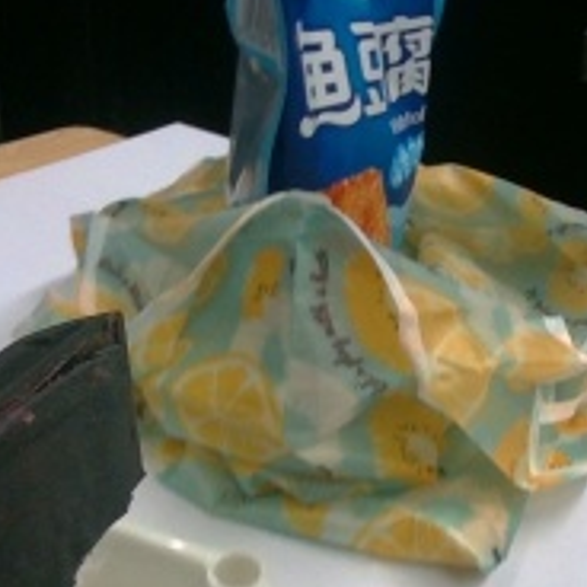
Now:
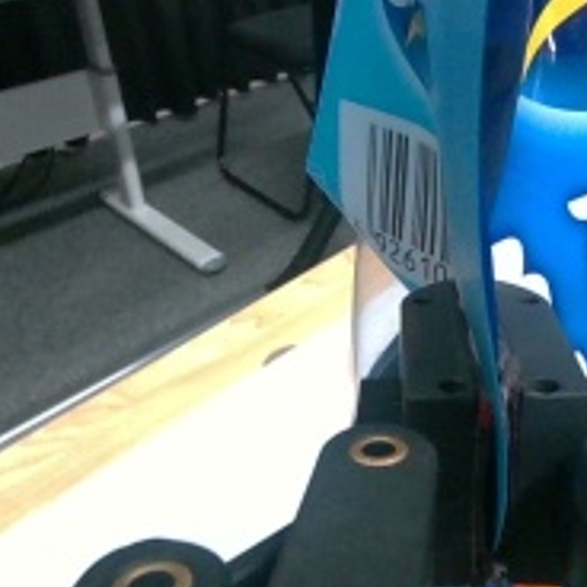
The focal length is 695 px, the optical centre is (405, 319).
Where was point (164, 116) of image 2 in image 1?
out of view
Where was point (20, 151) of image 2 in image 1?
out of view
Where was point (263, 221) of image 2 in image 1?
out of view
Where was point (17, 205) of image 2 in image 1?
out of view
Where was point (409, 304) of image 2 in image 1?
moved
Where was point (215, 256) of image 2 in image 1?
out of view
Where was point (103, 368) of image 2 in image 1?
out of view
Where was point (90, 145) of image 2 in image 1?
out of view
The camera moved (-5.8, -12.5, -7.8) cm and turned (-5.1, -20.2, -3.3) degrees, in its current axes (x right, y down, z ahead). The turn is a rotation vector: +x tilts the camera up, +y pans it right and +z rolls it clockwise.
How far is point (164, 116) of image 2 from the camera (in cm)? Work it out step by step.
In image 1: out of view, so can't triangulate
Depth by eye: about 234.0 cm
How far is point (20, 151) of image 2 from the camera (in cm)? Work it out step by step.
In image 1: out of view, so can't triangulate
Depth by eye: about 160.5 cm
